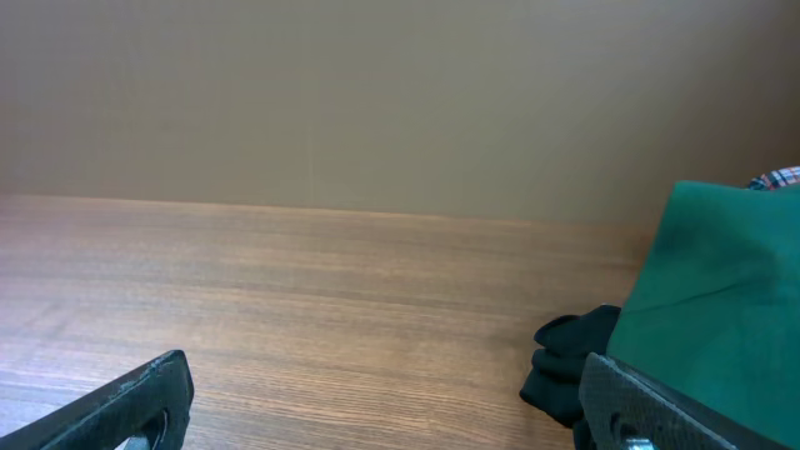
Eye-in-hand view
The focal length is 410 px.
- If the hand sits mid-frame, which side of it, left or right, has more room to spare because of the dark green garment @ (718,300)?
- Left.
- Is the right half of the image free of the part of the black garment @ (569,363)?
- No.
